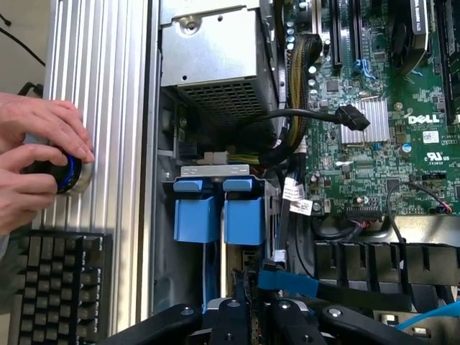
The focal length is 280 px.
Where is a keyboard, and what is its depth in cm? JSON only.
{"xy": [61, 300], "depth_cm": 33.6}
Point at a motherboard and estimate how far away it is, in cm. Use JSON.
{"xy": [410, 143], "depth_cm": 27.6}
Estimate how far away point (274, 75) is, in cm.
27.3
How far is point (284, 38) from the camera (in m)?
0.314
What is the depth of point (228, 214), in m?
0.171
